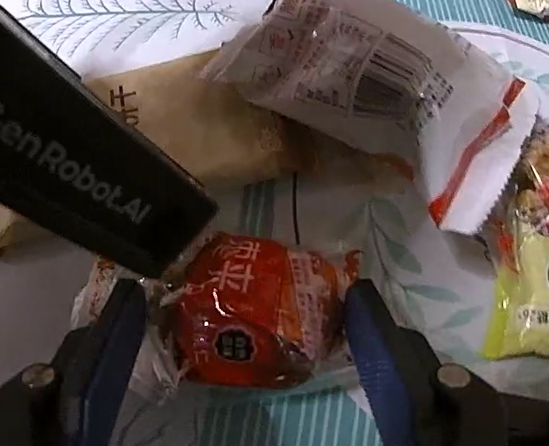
| distance from camera to point (230, 430) | 12.8 cm |
| closer: point (164, 295) or point (406, 2) | Point (164, 295) |
| the red snack packet at (258, 314) distance from viewpoint | 11.1 cm |
| nearer of point (361, 437) and point (172, 118) | Point (361, 437) |
| point (520, 374) range from camera | 13.3 cm |
| distance from camera to point (437, 316) | 14.2 cm |
| point-to-point distance the red snack packet at (258, 314)–point (437, 316) | 6.7 cm |
